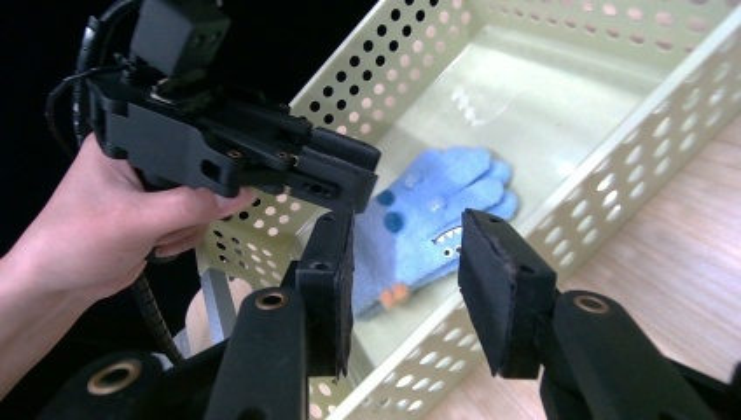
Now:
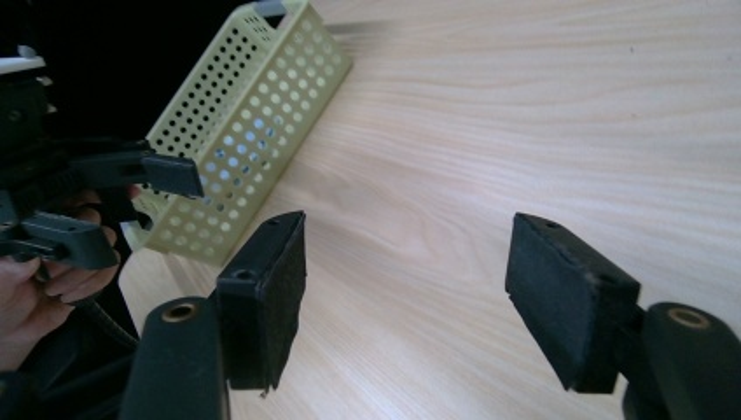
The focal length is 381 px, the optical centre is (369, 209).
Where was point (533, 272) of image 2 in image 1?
on the gripper
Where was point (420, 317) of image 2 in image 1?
out of view
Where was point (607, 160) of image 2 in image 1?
out of view
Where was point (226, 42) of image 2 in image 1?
out of view
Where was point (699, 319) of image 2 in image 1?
on the gripper
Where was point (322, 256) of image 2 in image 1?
out of view
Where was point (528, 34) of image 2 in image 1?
out of view
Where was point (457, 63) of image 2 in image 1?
out of view
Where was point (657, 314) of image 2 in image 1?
on the gripper
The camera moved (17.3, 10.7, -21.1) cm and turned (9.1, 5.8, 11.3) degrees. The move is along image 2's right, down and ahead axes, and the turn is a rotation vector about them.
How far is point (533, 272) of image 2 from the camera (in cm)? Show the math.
Match in image 1: it moves with the camera, so can't triangulate
Estimated depth ~ 8.6 cm
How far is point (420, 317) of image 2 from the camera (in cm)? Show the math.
Match in image 1: out of view, so can't triangulate
Estimated depth ~ 23.5 cm
